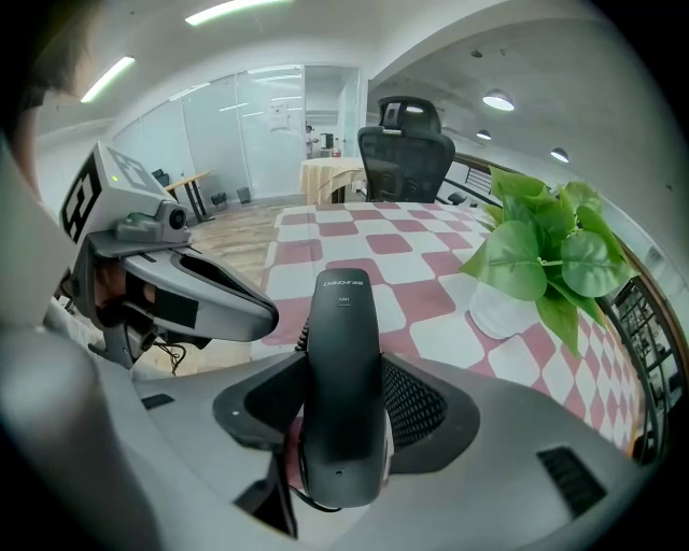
How much distance separates the camera from the telephone handset at pixel (345, 324) (centimeters)?

10.8

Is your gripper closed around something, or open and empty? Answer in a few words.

Closed around a black handset.

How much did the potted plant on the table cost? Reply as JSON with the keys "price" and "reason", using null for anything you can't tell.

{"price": null, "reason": "The photo doesn't show what the plant cost."}

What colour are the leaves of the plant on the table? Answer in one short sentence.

The leaves are green.

